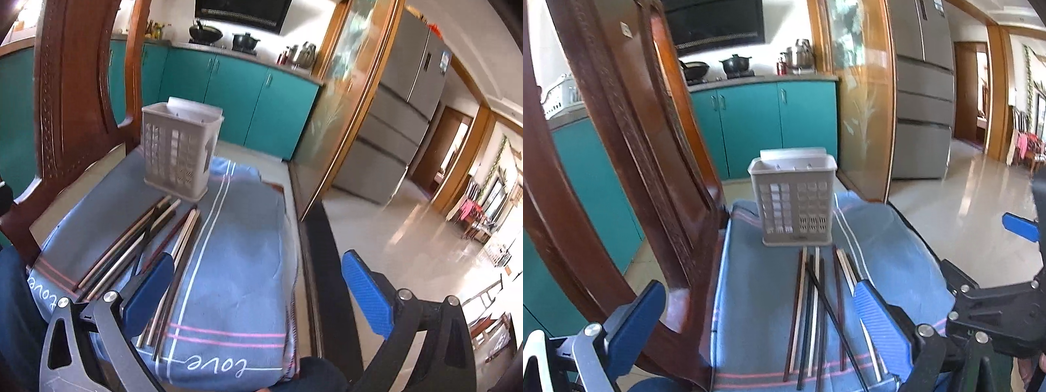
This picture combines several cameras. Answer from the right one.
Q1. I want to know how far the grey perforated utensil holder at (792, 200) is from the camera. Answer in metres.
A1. 0.384 meters

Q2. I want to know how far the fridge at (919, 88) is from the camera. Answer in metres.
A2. 1.188 meters

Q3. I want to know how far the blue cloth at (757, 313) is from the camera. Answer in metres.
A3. 0.308 meters

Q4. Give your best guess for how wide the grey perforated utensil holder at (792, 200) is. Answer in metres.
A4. 0.133 meters

